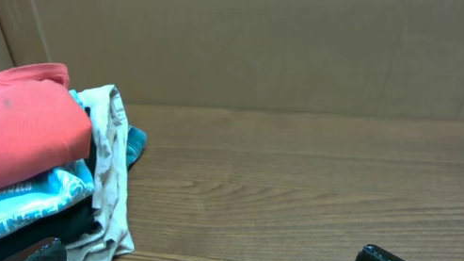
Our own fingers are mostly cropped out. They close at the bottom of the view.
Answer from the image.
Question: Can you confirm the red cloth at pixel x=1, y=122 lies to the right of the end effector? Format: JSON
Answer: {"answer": false}

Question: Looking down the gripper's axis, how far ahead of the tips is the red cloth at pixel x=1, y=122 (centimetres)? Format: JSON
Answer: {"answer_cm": 14}

